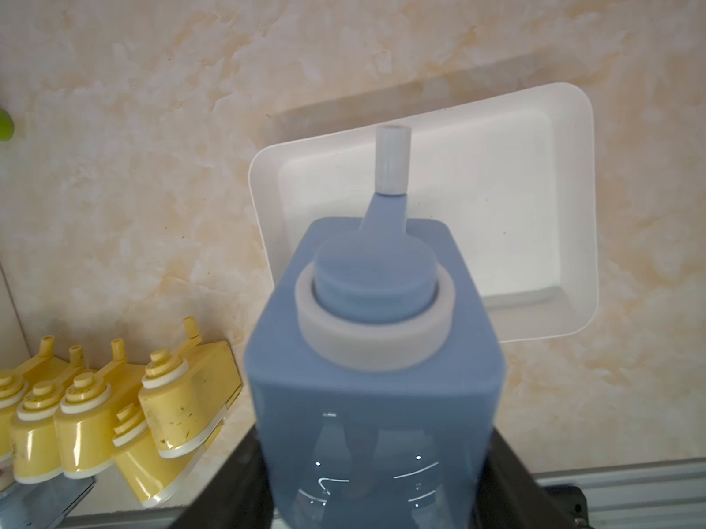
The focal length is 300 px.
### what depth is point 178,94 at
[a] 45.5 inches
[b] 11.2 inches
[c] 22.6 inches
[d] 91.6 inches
b

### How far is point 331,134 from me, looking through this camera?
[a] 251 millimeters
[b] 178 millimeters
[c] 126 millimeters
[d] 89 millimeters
a

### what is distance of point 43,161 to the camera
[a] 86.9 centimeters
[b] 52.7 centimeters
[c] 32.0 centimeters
c

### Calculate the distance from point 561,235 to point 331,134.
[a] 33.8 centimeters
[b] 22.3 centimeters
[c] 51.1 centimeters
b

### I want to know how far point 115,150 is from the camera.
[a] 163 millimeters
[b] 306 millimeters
b

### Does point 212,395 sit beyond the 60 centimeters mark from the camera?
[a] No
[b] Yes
a

